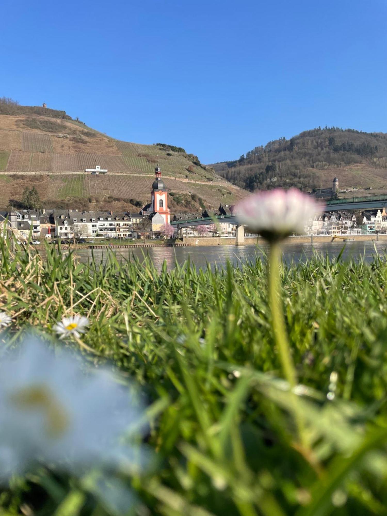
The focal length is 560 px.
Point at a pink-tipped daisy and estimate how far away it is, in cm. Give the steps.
Pixel: (277, 212)
Endpoints: (236, 215), (322, 209)
Span in the image = √((322 − 236)² + (215 − 209)²) = 86 px
Actual span ≈ 2.2 cm
Depth = focal length × actual span / span in the image = 560 × 2.2 / 86 = 14.3 cm
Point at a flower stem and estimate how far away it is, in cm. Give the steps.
Pixel: (282, 335)
Endpoints: (270, 245), (303, 448)
Span in the image = √((303 − 270)² + (448 − 245)²) = 206 px
Actual span ≈ 5.3 cm
Depth = focal length × actual span / span in the image = 560 × 5.3 / 206 = 14.4 cm
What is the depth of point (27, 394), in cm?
14.7
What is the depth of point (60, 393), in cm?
14.6
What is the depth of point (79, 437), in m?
0.15
